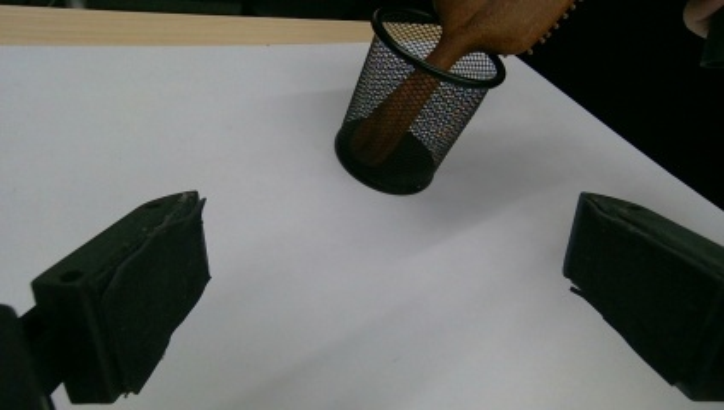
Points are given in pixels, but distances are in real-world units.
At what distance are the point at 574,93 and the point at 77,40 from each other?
66.6 centimetres

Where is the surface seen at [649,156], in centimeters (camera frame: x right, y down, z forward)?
(42.5, -7.3, 54.3)

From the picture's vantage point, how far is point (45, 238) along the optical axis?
174 mm

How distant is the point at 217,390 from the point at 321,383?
0.149ft

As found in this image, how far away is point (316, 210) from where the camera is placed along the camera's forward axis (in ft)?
0.783

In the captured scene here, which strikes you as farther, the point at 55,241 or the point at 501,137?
the point at 501,137

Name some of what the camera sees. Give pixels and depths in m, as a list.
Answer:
- brush handle (402, 103): 0.222 m

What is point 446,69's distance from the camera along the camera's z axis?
0.254 meters

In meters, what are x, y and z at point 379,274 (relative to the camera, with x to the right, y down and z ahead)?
(0.011, 0.041, 0.222)

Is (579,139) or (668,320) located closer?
(668,320)

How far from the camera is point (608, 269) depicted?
77mm

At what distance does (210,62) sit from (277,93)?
0.203 feet

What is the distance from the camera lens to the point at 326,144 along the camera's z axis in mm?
286

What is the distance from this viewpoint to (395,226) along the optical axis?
252 mm

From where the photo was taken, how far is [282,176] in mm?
249

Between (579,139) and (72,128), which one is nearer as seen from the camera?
(72,128)

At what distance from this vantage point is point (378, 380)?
18.1cm

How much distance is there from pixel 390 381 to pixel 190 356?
9.4 centimetres
